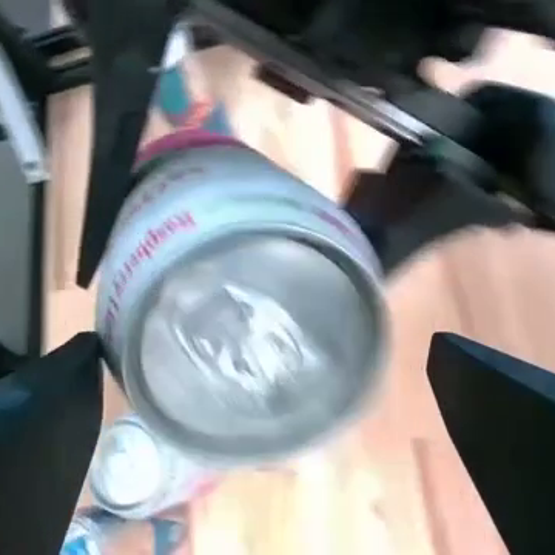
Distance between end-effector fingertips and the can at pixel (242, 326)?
1.9 centimetres
